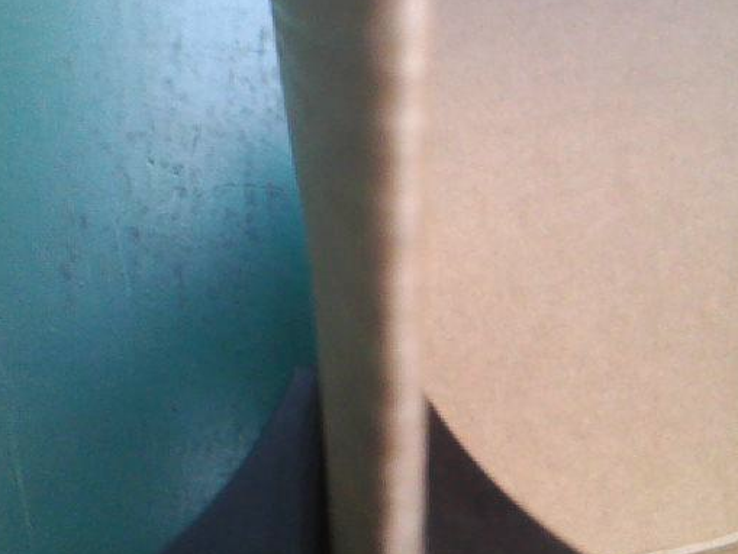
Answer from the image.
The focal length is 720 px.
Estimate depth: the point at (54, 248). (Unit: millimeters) 254
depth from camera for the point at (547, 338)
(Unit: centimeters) 20.5
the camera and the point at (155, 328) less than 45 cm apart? Yes
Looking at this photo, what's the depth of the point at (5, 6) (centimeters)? 25.2
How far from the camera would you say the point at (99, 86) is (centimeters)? 25.9
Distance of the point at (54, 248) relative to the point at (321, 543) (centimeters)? 21.4
